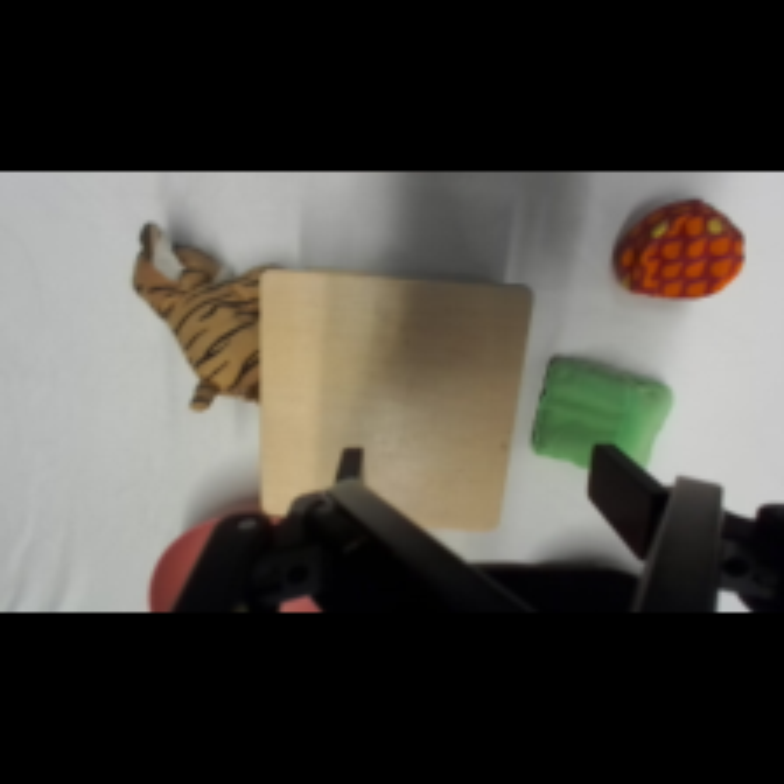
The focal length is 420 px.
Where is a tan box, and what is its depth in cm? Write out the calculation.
Pixel: (393, 397)
Edge pixels: (259, 390), (514, 410)
Span in the image = √((514 − 259)² + (410 − 390)²) = 256 px
True span ≈ 15.0 cm
Depth = focal length × true span ÷ span in the image = 420 × 15.0 ÷ 256 = 24.6 cm
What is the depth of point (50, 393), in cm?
36.4
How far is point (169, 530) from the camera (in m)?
0.395
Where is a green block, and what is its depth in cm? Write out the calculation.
Pixel: (600, 411)
Edge pixels: (540, 399), (657, 435)
Span in the image = √((657 − 540)² + (435 − 399)²) = 122 px
True span ≈ 8.9 cm
Depth = focal length × true span ÷ span in the image = 420 × 8.9 ÷ 122 = 30.6 cm
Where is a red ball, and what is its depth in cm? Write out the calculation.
Pixel: (680, 250)
Edge pixels: (679, 201), (679, 299)
Span in the image = 299 − 201 = 98 px
True span ≈ 6.4 cm
Depth = focal length × true span ÷ span in the image = 420 × 6.4 ÷ 98 = 27.4 cm
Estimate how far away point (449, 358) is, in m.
0.244
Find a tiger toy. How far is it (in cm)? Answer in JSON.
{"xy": [197, 320], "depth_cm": 27.9}
